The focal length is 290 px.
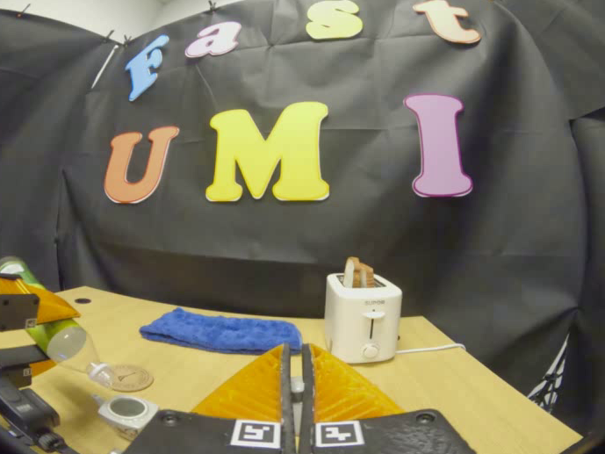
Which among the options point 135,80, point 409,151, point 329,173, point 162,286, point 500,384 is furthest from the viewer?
point 135,80

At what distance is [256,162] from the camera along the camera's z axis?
0.736 m

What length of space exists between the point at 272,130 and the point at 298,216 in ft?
0.937

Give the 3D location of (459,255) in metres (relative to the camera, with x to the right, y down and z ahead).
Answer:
(0.378, 0.081, 0.599)

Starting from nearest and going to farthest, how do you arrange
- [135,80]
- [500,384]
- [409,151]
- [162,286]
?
[500,384] → [409,151] → [162,286] → [135,80]

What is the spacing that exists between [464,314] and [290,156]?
65.0 cm

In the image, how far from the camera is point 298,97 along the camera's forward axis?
730 mm

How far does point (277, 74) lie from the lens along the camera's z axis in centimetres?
75.1

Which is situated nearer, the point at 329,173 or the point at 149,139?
the point at 329,173

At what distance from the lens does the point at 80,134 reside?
89.5 centimetres

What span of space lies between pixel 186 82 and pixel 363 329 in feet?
3.326

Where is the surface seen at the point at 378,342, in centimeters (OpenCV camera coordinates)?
(13.2, 23.1, 44.2)

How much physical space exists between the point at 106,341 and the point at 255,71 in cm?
94.9

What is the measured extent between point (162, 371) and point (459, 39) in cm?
121.6

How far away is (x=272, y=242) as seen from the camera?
0.710 m

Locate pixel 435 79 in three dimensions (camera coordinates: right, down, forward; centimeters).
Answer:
(36.8, -45.6, 60.6)

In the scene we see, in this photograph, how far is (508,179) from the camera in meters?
0.540

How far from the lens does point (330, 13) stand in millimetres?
733

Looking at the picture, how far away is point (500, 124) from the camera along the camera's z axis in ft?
1.780

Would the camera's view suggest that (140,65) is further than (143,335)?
Yes

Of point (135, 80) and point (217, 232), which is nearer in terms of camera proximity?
point (217, 232)

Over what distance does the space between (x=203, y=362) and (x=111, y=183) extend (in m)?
0.779

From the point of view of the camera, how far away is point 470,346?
0.575 m
